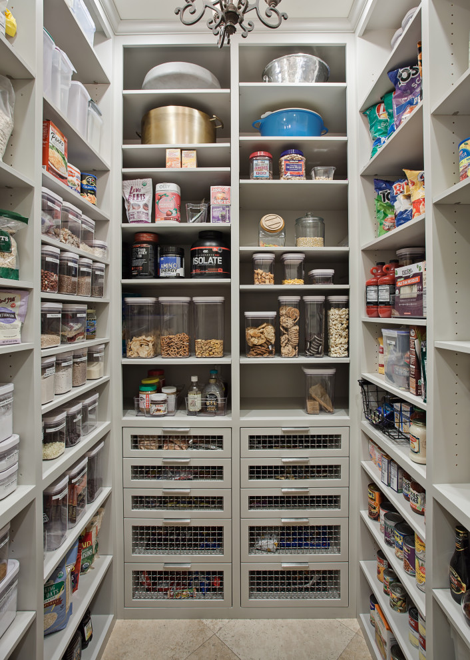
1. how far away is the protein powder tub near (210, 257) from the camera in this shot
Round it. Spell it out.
two hundred twenty-three centimetres
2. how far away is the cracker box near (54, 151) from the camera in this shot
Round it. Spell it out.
one hundred sixty-seven centimetres
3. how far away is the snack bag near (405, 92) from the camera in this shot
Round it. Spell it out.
one hundred eighty centimetres
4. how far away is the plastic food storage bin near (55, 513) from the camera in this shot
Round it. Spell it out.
one hundred sixty-eight centimetres
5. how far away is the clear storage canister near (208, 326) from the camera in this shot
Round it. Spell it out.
two hundred thirty-two centimetres
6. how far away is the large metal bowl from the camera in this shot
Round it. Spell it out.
two hundred sixteen centimetres
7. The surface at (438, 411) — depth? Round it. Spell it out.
one hundred forty-nine centimetres
